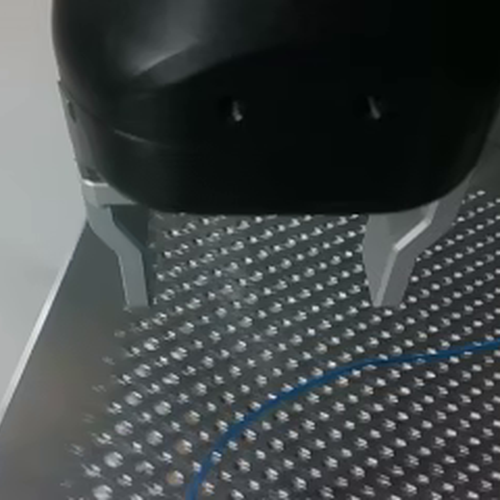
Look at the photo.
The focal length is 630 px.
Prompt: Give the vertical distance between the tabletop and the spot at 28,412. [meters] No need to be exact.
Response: Its height is 0.00 meters.

